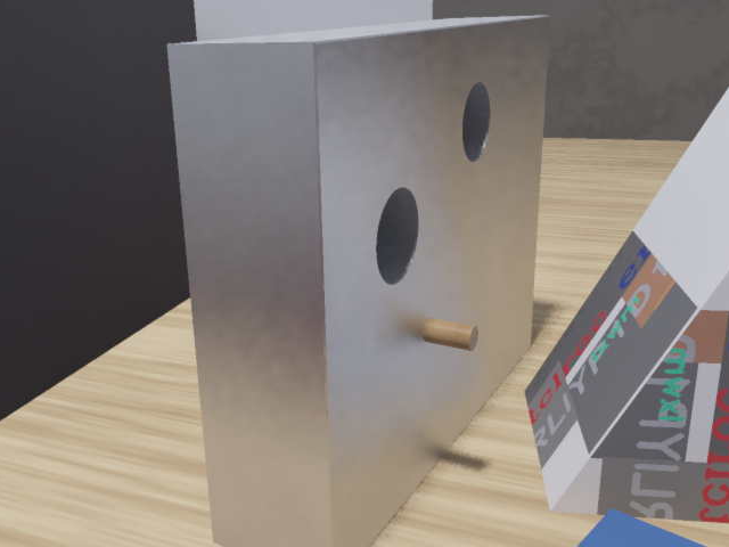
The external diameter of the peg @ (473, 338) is 0.3 in.
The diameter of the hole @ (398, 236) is 1.1 in.
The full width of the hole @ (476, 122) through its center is 1.0 in.
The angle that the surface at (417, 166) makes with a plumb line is 0°.
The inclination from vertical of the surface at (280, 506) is 0°.
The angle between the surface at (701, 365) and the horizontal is 90°.
